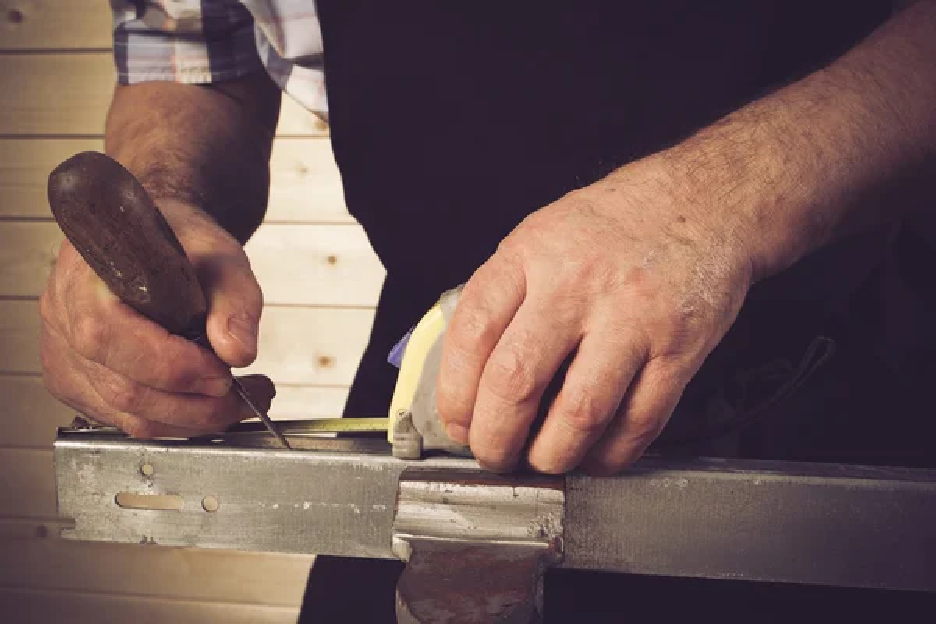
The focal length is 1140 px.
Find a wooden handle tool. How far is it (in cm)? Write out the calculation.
Location: (133, 248)
Endpoints: (64, 164), (286, 445)
Apparent span = √((286 - 64)² + (445 - 164)²) = 358 px
True span ≈ 15.0 cm
Distance = focal length × true span / apparent span = 1140 × 15.0 / 358 = 47.8 cm
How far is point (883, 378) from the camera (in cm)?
62.8
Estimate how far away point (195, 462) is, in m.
0.525
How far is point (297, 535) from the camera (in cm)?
52.2
